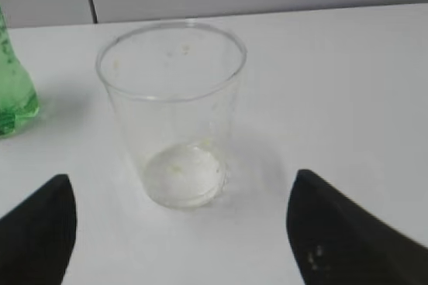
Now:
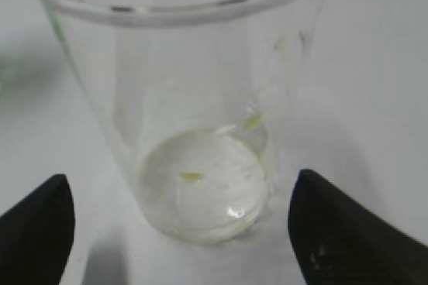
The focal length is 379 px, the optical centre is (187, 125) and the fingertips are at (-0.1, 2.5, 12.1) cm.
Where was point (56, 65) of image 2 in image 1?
[86, 99]
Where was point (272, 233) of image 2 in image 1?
[223, 203]
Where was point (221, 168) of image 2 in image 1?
[193, 164]
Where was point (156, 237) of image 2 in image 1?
[155, 205]
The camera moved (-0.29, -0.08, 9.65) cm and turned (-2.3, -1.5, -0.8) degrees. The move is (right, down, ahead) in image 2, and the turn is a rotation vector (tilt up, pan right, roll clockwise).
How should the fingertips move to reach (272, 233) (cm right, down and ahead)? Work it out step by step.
Same point in image 1: (223, 203)
Lens distortion: small
Without the rotation = (223, 203) rotated by (2.3, 1.5, 0.8) degrees = (232, 188)
Shift in y = 188 - 233 = -45 px
Pixels from centre = 188 - 125 = 63 px
Depth = (focal length * move down - pixels from centre * move ahead) / shift = (379 * (-0.08) - 63 * 9.65) / (-45) = (-30.32 - 607.95) / (-45) = -638.27 / (-45) = 14.2 cm
Right of the camera = (x - centre x) * depth / focal length = (272 - 187) * 14.2 / 379 = 3.2 cm
Down from the camera = (y - centre y) * depth / focal length = (233 - 125) * 14.2 / 379 = 4.0 cm
Offset = (right, down, depth) - fingertips = (3.2, 4.0, 14.2) - (-0.1, 2.5, 12.1) = (3.3, 1.5, 2.1) cm
Between the fingers? no
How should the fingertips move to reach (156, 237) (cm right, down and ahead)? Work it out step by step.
Same point in image 1: (155, 205)
Lens distortion: small
Without the rotation = (155, 205) rotated by (2.3, 1.5, 0.8) degrees = (164, 189)
Shift in y = 189 - 237 = -48 px
Pixels from centre = 189 - 125 = 64 px
Depth = (focal length * move down - pixels from centre * move ahead) / shift = (379 * (-0.08) - 64 * 9.65) / (-48) = (-30.32 - 617.6) / (-48) = -647.92 / (-48) = 13.5 cm
Right of the camera = (x - centre x) * depth / focal length = (156 - 187) * 13.5 / 379 = -1.1 cm
Down from the camera = (y - centre y) * depth / focal length = (237 - 125) * 13.5 / 379 = 4.0 cm
Offset = (right, down, depth) - fingertips = (-1.1, 4.0, 13.5) - (-0.1, 2.5, 12.1) = (-1.0, 1.5, 1.4) cm
Between the fingers? no
